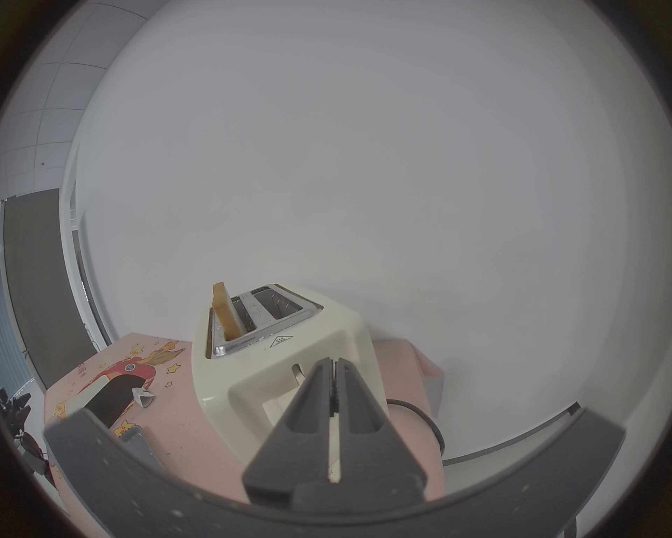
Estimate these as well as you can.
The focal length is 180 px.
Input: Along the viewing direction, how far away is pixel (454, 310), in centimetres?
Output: 28.0
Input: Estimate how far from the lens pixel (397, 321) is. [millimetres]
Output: 304
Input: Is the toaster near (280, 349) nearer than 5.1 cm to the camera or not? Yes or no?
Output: no
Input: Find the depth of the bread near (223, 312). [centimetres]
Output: 12.6
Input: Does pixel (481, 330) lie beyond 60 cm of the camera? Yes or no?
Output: no
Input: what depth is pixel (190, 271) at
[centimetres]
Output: 35.5
